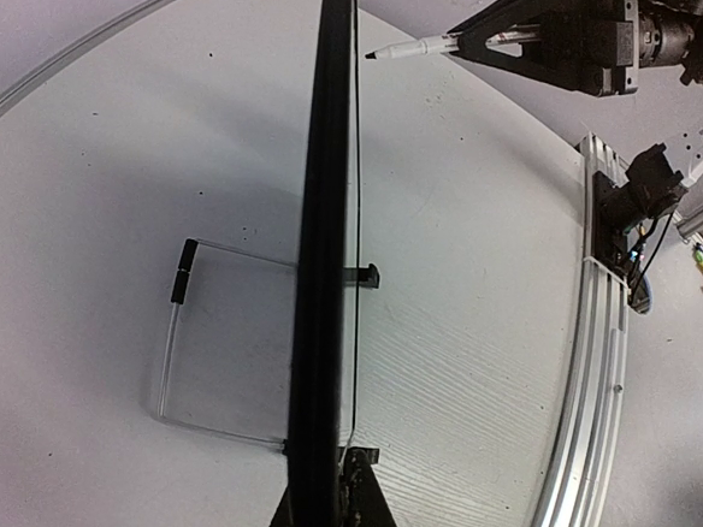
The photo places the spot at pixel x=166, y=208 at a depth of 34.7 cm.
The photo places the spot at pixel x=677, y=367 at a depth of 48.5 cm.
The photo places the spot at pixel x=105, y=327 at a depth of 28.4 cm.
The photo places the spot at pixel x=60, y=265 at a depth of 28.9 cm.
